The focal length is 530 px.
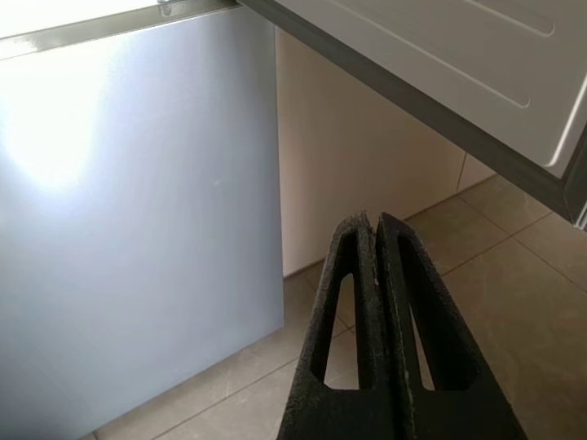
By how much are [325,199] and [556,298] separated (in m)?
0.646

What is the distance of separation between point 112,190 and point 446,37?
528 mm

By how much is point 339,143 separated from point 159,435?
0.704 m

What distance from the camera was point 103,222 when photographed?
0.804 meters

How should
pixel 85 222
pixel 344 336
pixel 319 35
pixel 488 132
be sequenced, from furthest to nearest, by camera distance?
pixel 344 336
pixel 85 222
pixel 319 35
pixel 488 132

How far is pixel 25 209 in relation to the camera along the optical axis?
28.58 inches

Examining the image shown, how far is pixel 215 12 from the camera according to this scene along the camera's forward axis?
0.719 m

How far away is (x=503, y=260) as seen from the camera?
4.580 feet

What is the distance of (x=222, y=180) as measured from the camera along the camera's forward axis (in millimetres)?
883

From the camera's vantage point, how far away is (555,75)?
1.176 ft

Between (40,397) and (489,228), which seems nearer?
(40,397)

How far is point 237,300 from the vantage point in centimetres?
107.9

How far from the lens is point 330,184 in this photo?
46.25 inches

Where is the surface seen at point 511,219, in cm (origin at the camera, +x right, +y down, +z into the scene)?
(63.4, -0.3, 150.7)

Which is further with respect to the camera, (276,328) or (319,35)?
(276,328)

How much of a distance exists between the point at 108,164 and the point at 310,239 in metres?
0.586

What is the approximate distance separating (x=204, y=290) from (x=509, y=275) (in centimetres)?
81.5

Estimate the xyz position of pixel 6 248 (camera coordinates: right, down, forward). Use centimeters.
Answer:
(-38.5, 3.8, 74.1)

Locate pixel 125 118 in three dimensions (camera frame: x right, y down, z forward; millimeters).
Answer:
(-223, -135, 731)

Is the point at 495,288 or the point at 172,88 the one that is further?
the point at 495,288

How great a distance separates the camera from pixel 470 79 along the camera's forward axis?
426 mm

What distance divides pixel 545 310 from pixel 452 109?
1.002 meters

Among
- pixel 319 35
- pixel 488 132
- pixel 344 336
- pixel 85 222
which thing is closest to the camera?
pixel 488 132
